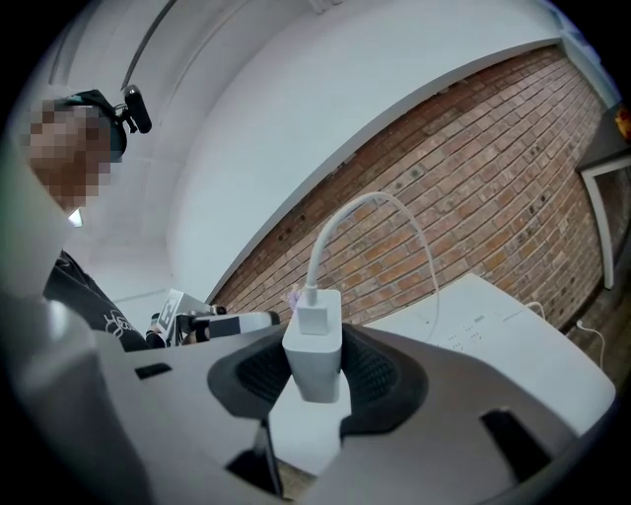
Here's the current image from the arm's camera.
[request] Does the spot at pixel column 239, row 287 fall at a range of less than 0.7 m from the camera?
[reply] no
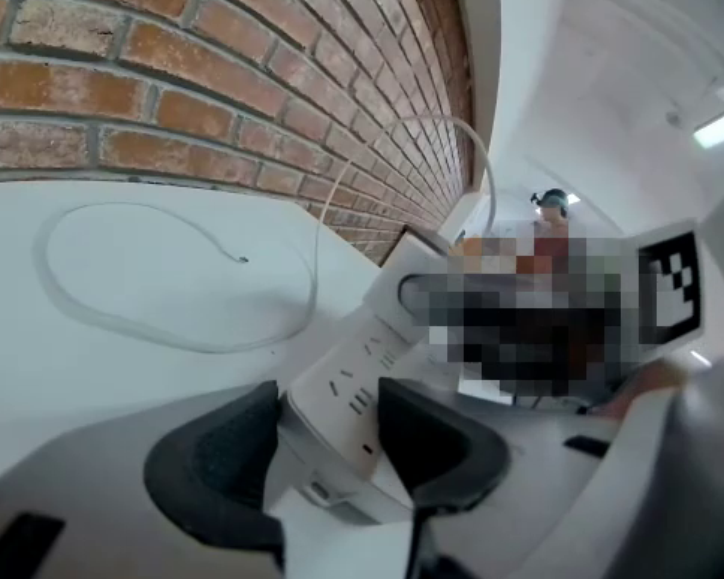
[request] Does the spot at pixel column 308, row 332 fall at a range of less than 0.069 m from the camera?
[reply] no
